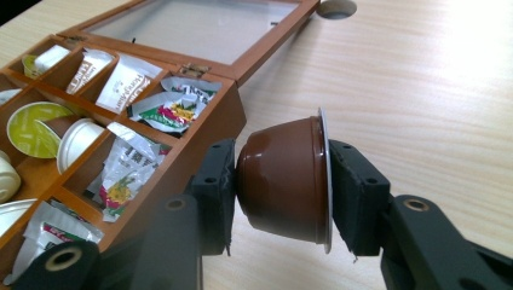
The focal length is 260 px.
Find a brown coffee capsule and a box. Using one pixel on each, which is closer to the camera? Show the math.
Brown coffee capsule: at (284, 181), depth ~ 8.6 cm
Box: at (200, 145), depth ~ 19.1 cm
Compare the depths: 8.6 < 19.1
Closer: brown coffee capsule
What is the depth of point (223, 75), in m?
0.213
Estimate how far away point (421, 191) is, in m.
0.183
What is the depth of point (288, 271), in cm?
17.0
